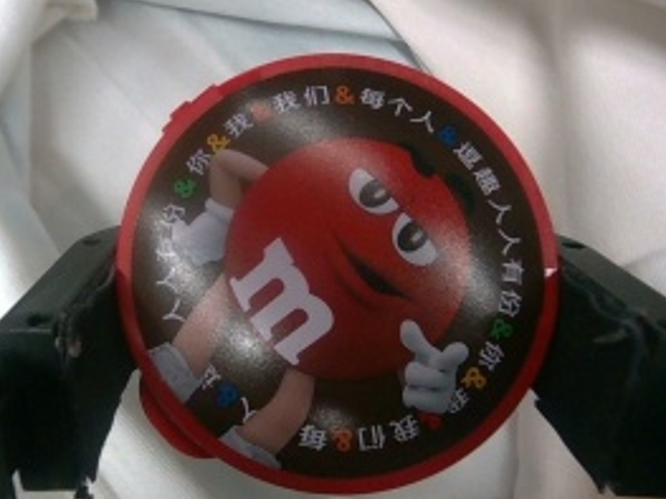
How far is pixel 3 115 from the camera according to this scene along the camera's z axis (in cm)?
14.4

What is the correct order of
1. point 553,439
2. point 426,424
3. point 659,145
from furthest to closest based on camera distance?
1. point 553,439
2. point 659,145
3. point 426,424

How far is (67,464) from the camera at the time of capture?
0.068 metres

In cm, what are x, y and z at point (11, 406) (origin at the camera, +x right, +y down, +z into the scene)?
(-4.1, 2.0, 6.5)

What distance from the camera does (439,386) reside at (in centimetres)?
8.4

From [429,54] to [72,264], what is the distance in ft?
0.470

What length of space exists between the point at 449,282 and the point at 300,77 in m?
0.038

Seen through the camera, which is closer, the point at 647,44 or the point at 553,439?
the point at 647,44

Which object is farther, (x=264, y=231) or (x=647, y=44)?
(x=647, y=44)

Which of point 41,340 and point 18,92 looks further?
point 18,92

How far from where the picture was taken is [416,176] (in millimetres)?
85

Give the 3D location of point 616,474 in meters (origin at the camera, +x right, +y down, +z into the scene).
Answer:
(0.036, 0.029, 0.076)

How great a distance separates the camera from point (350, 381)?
3.26 inches

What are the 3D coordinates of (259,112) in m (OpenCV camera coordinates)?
(-0.011, -0.021, 0.083)

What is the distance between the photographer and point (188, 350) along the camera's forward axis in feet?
0.265

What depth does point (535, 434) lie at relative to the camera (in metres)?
0.174

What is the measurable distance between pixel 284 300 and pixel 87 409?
31 mm

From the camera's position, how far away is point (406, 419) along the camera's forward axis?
83 millimetres

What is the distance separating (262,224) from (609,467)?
5.7cm

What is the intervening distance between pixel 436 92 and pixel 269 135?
0.086ft

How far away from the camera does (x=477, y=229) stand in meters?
0.085

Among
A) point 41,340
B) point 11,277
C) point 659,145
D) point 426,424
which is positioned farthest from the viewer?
point 659,145

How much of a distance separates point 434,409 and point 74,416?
50mm
